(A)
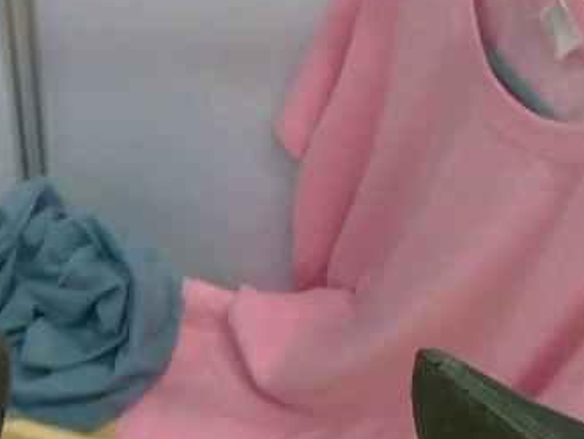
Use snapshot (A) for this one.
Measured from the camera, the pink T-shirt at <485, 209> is 426 mm away.
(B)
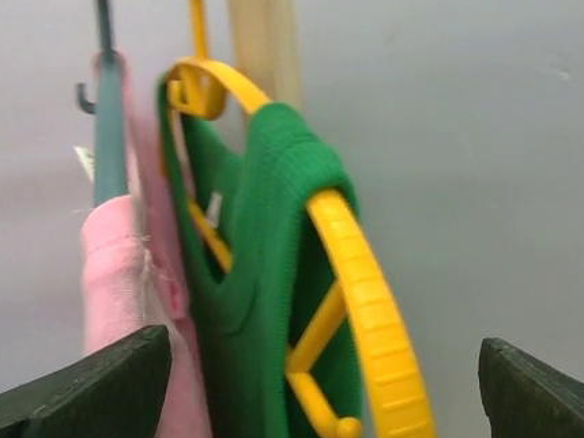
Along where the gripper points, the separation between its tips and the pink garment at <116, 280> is 12 mm.
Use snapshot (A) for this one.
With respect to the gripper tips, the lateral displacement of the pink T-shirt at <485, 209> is 165 mm to the right.
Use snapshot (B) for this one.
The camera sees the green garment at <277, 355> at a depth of 161 mm.
